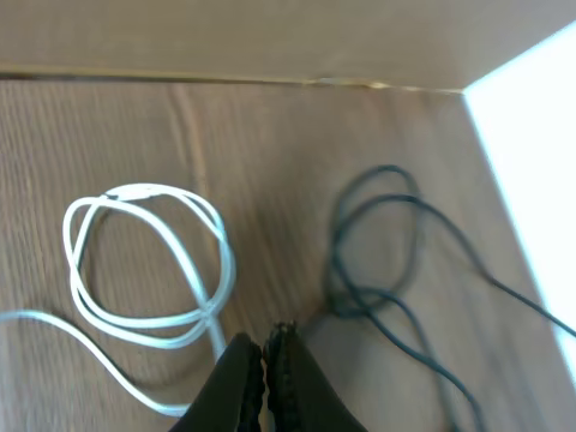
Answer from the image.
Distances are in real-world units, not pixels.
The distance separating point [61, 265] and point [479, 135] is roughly 43.2 centimeters.
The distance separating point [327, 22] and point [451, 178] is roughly 21.8 centimeters.
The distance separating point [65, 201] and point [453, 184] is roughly 34.4 centimeters.
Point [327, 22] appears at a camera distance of 25.5 centimeters.
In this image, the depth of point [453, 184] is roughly 39.7 centimeters.
